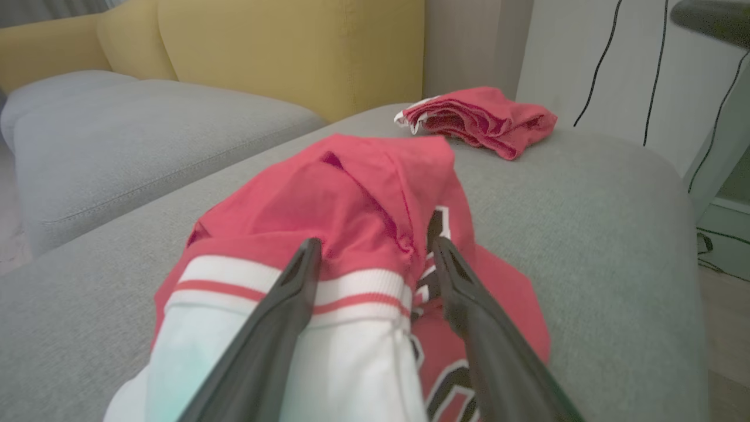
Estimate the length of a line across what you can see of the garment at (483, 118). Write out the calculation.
Real size ≈ 16.9 cm
Edge pixels: (419, 101), (546, 136)
Size in pixels = √((546 - 419)² + (136 - 101)²) = 132 px
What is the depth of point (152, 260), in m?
0.217
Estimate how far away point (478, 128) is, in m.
0.326
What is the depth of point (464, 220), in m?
0.128
